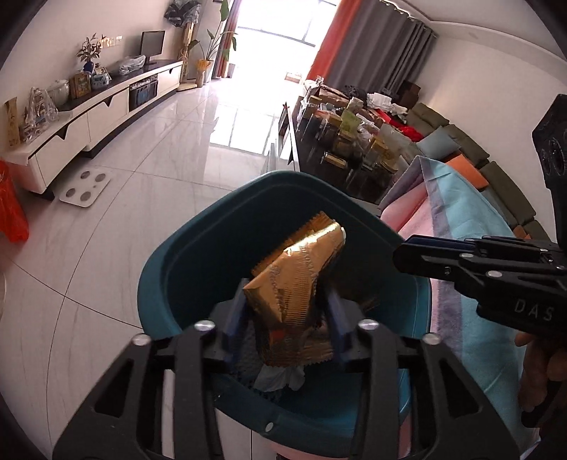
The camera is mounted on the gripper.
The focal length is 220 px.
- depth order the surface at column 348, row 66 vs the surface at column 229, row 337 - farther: surface at column 348, row 66
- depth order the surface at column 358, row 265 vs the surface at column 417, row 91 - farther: surface at column 417, row 91
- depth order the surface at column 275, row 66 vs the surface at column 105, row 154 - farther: surface at column 275, row 66
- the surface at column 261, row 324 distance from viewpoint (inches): 4
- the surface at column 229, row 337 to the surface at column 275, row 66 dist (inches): 170
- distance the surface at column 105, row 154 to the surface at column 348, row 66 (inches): 134
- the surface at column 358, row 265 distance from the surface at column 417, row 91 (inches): 148
